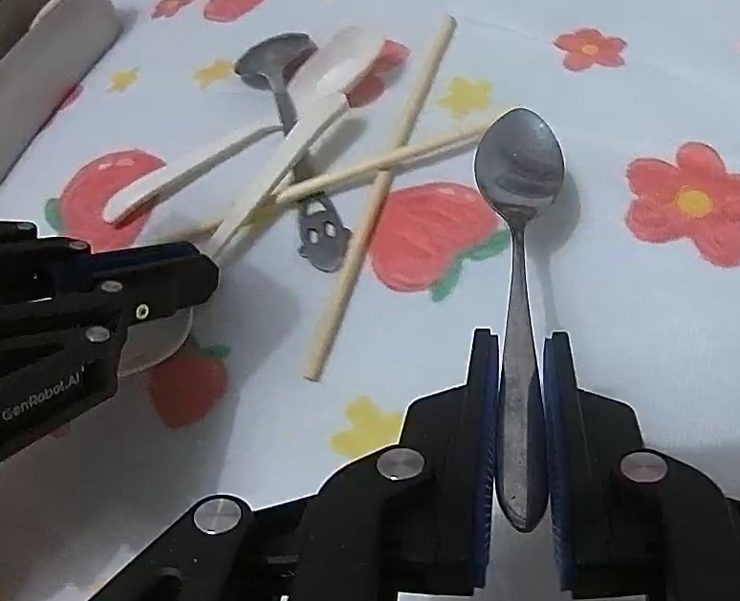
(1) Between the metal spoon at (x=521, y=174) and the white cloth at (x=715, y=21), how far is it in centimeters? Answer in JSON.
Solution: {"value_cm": 16.9}
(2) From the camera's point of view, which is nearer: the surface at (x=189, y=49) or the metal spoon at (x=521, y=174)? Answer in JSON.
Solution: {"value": "metal spoon at (x=521, y=174)"}
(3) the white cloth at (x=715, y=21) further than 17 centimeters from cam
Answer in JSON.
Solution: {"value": true}
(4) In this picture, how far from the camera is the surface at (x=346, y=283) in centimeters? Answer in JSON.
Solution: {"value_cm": 21.0}
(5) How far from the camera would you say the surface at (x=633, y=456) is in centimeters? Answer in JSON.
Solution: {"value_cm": 7.9}
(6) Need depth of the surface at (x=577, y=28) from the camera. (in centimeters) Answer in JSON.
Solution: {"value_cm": 25.2}
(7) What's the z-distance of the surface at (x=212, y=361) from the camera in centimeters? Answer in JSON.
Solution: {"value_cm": 20.9}
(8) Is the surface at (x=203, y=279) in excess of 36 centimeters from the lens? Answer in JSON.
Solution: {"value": false}
